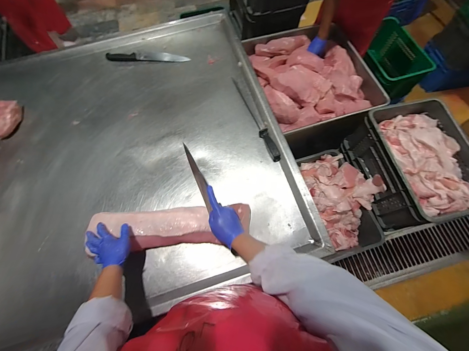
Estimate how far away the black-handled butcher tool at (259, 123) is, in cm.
81.5
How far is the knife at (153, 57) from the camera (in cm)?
96.6
